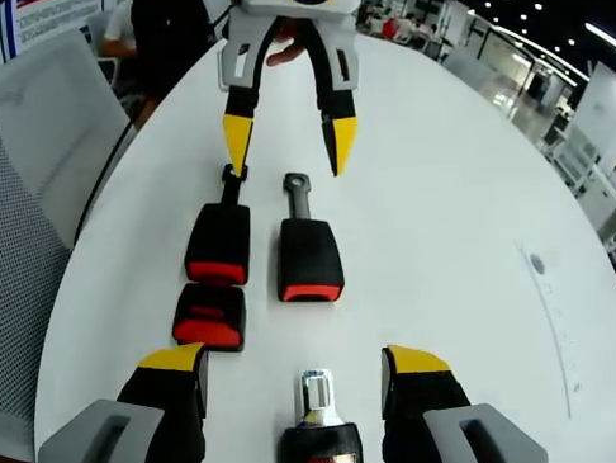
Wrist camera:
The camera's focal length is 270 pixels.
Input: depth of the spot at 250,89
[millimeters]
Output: 172 mm
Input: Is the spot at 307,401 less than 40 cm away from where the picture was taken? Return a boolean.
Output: True
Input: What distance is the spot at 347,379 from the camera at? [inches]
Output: 7.3 in
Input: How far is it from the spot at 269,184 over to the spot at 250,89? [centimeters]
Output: 13.6 cm
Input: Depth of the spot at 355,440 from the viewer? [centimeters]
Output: 13.6 cm
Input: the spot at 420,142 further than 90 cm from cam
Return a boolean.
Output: False
